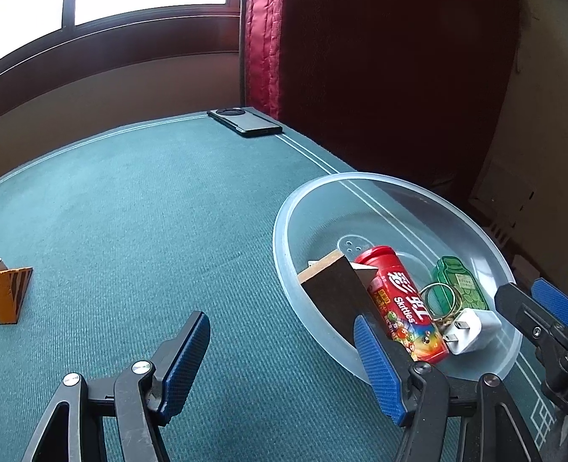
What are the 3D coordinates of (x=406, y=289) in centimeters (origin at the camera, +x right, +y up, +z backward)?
(7.9, -3.7, -15.0)

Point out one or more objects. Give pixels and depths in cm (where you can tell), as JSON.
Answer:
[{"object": "orange card", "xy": [10, 294]}, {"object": "white charger", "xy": [473, 330], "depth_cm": 12.5}, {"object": "wooden block", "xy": [334, 294], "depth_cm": 12.8}, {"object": "green mat", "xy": [153, 222], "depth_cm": 21.3}, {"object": "phone", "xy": [246, 123], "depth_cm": 41.1}, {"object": "bowl", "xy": [486, 248], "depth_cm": 20.4}]

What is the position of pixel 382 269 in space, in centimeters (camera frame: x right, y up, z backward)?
(6.6, -2.5, -16.3)

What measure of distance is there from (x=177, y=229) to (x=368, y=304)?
16.3 cm

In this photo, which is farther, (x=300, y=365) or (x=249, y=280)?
(x=249, y=280)

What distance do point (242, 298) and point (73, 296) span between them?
5.27 inches

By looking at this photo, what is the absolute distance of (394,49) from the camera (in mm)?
494

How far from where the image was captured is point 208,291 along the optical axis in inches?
6.64

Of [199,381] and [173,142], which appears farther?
[173,142]

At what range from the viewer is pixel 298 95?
464mm

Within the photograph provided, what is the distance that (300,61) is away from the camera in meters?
0.42

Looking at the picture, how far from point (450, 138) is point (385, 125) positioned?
520 millimetres

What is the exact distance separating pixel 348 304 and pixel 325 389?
0.172ft

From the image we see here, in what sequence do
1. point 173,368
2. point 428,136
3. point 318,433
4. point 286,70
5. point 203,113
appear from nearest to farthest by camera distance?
1. point 173,368
2. point 318,433
3. point 286,70
4. point 203,113
5. point 428,136

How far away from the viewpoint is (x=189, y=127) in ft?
1.33

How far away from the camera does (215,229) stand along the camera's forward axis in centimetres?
21.7

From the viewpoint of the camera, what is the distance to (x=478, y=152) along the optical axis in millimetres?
1201

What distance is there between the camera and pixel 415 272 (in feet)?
0.66
